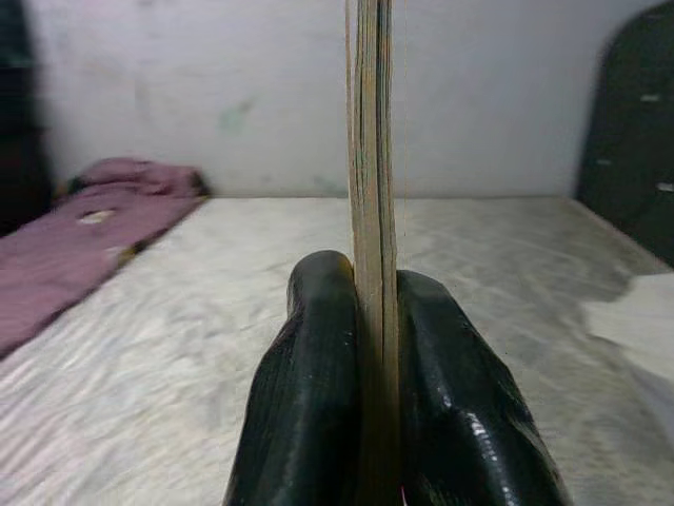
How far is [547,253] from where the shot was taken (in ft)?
3.516

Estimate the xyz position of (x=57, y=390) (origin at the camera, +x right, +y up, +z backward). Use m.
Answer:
(-0.449, -0.220, -0.684)

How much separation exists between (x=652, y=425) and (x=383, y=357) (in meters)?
0.710

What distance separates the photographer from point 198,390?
0.674 m

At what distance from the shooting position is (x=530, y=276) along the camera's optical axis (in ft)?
3.173

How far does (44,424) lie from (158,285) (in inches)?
15.50

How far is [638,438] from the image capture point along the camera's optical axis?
58.2 cm

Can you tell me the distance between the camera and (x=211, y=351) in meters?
0.759

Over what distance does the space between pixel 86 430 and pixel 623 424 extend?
0.756 meters

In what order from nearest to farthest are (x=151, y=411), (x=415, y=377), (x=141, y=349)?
1. (x=415, y=377)
2. (x=151, y=411)
3. (x=141, y=349)

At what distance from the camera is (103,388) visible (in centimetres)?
68.3

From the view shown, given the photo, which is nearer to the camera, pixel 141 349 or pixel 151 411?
pixel 151 411

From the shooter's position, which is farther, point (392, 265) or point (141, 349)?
point (141, 349)

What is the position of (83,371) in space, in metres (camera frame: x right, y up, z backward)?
(-0.430, -0.200, -0.722)

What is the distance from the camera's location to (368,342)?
0.250 feet

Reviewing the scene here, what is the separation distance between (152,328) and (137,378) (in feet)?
0.461

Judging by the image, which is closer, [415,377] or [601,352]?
[415,377]

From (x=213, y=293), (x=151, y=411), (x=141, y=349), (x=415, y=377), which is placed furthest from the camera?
(x=213, y=293)

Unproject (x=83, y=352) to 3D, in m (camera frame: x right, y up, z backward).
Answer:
(-0.458, -0.179, -0.769)

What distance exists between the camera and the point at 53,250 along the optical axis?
1.100 m

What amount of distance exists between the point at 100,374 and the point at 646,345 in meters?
0.847

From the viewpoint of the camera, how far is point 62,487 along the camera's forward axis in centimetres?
52.9

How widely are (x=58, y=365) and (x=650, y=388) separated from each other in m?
0.918
